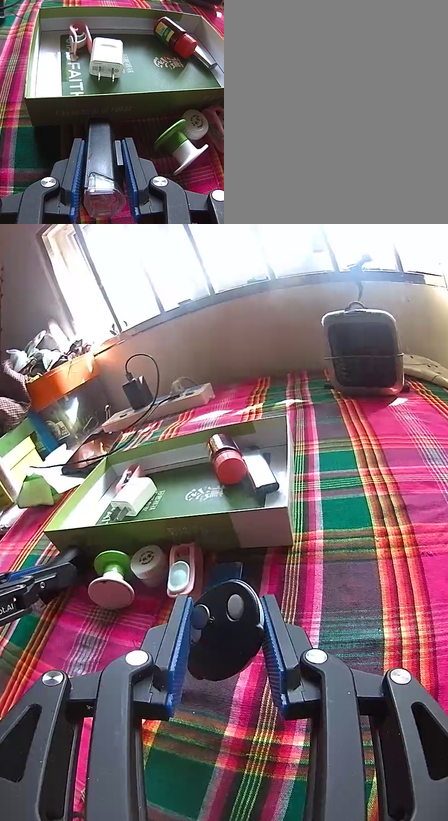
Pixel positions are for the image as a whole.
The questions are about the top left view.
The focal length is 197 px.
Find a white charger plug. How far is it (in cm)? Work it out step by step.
Location: (106, 56)
Endpoints: (90, 57), (122, 61)
Apparent span = √((122 − 90)² + (61 − 57)²) = 32 px
Physical span ≈ 3.1 cm
Distance = focal length × physical span ÷ apparent span = 197 × 3.1 ÷ 32 = 19.1 cm
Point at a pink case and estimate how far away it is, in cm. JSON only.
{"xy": [223, 131], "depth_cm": 15.0}
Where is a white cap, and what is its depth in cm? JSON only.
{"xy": [196, 124], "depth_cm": 15.3}
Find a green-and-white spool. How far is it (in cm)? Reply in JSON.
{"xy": [178, 146], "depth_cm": 13.3}
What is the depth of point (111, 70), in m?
0.191
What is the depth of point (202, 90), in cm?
15.4
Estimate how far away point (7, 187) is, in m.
0.121
